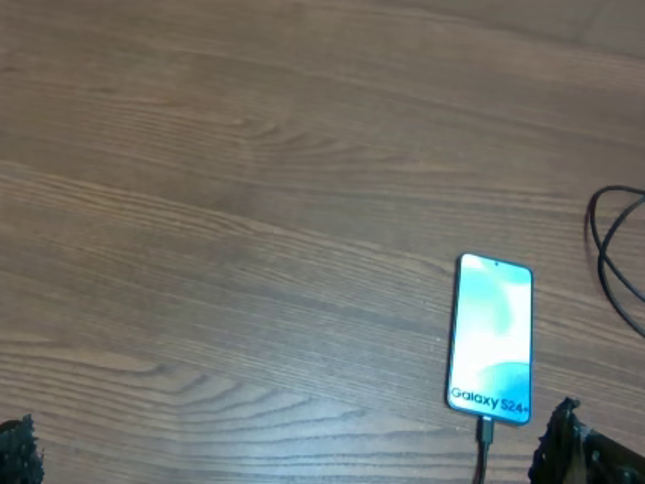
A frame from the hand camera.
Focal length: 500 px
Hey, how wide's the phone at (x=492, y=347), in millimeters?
76 millimeters wide.
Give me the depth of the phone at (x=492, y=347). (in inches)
Depth: 18 inches.
